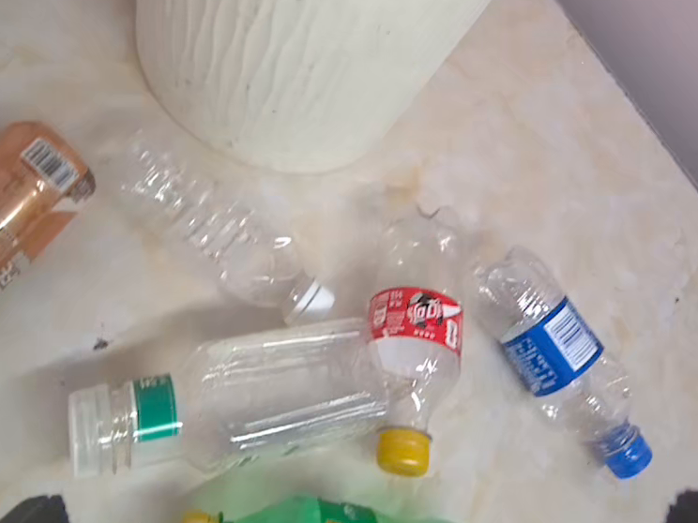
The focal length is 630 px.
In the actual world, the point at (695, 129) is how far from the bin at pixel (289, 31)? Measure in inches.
21.5 inches
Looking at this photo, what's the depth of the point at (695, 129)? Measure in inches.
26.8 inches
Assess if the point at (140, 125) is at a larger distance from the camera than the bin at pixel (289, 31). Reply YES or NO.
YES
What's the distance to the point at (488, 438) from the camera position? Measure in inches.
17.4 inches
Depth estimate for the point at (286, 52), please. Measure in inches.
13.6 inches
